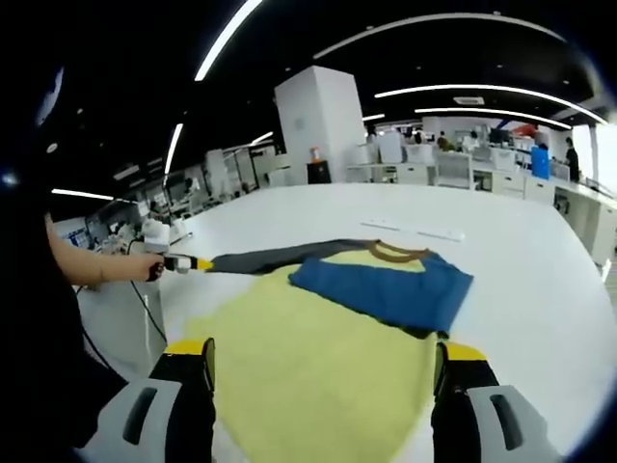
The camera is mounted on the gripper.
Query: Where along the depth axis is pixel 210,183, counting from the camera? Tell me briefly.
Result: Looking through the camera, pixel 210,183 is about 505.9 cm away.
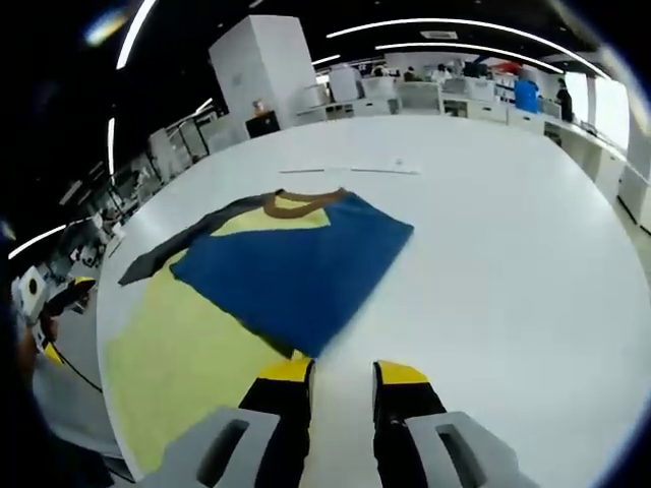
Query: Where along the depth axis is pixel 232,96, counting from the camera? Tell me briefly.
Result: Looking through the camera, pixel 232,96 is about 211.5 cm away.
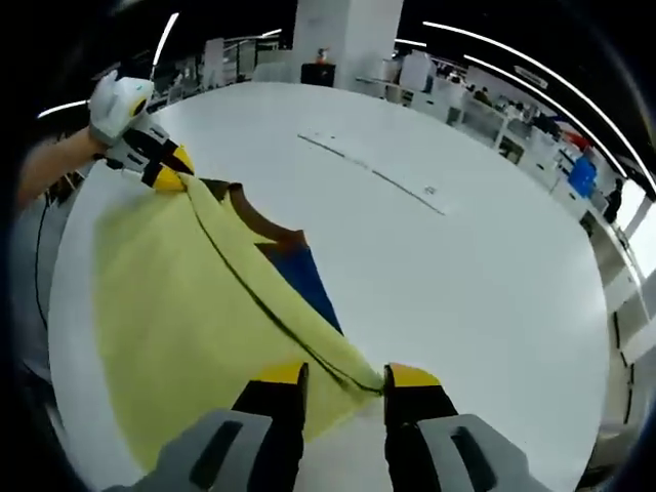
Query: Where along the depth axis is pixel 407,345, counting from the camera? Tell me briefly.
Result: Looking through the camera, pixel 407,345 is about 14.4 cm away.
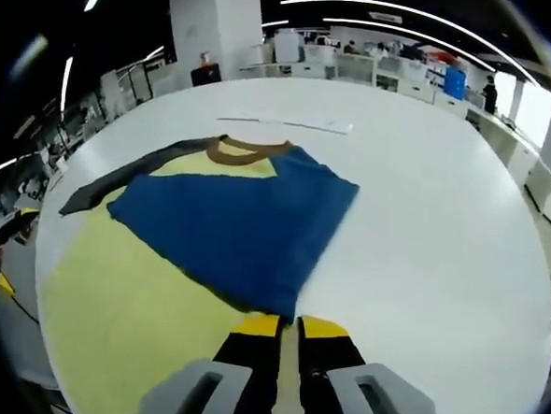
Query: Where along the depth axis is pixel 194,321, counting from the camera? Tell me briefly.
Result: Looking through the camera, pixel 194,321 is about 11.7 cm away.
